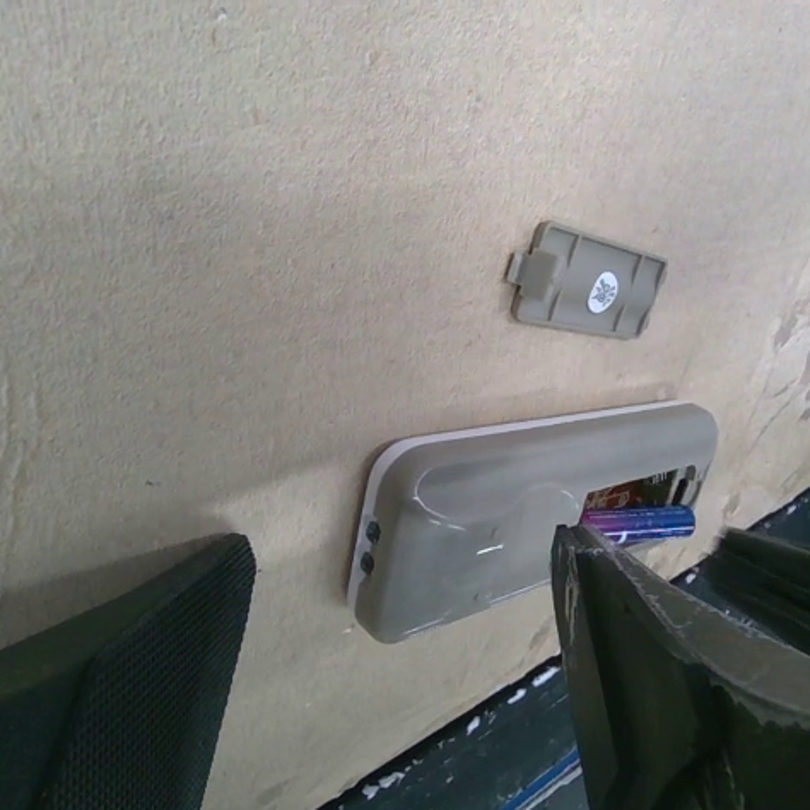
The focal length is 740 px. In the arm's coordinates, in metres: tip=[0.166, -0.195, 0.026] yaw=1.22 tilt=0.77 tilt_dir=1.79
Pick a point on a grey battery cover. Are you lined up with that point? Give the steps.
Grey battery cover: at (585, 281)
Spot straight below the gripper: (362, 500)
Gap right in the picture ≈ 0.069 m
Gap up in the picture ≈ 0.037 m
Picture right, in the arm's axes = (cos(yaw), sin(yaw)) = (cos(1.22), sin(1.22)) = (0.344, 0.939)
Picture up, in the arm's axes = (-sin(yaw), cos(yaw)) = (-0.939, 0.344)
Move = gap right * picture right + gap up * picture up = 0.069 * (0.344, 0.939) + 0.037 * (-0.939, 0.344) = (-0.011, 0.078) m
New position = tip + move = (0.166, -0.195) + (-0.011, 0.078) = (0.155, -0.117) m
Length of the move = sqrt((-0.011)^2 + 0.078^2) = 0.079 m
Lined up (within 0.02 m)? 0.079 >= 0.02, so no
